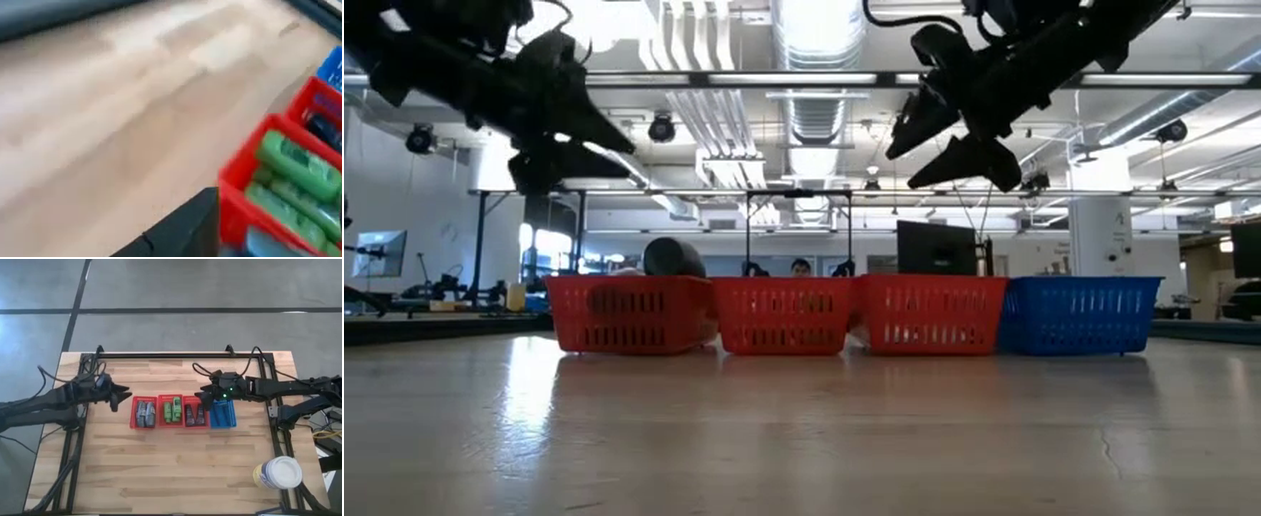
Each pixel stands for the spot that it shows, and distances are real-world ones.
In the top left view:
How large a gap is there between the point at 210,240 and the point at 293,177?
25.8 centimetres

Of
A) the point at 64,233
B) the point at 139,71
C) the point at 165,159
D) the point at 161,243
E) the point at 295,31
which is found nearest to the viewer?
the point at 161,243

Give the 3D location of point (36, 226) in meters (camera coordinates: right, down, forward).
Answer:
(-0.098, 0.073, 0.301)

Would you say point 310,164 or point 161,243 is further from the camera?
point 310,164

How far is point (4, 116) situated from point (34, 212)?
0.344 ft

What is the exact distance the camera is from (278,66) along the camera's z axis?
567 millimetres

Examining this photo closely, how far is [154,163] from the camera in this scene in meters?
0.370

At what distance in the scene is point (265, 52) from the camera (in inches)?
23.13

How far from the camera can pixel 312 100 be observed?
1.399 ft

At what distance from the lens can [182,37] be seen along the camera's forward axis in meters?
0.547

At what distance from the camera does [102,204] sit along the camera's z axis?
12.82 inches

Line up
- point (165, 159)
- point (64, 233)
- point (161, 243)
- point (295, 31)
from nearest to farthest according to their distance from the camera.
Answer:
point (161, 243) < point (64, 233) < point (165, 159) < point (295, 31)

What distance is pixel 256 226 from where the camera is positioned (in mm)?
268

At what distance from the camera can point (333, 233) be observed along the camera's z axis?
1.012ft

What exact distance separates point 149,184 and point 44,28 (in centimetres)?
24.3

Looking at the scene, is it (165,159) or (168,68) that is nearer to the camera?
(165,159)

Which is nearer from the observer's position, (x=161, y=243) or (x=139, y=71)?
(x=161, y=243)

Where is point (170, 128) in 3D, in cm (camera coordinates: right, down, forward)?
(0.0, 0.0, 40.9)

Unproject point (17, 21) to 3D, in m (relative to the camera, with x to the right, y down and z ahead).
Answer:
(-0.163, -0.117, 0.451)

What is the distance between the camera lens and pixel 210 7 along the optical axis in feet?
2.095

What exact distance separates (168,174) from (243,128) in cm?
12.4

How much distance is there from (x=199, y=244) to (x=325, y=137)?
0.382 meters

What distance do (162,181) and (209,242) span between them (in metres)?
0.271
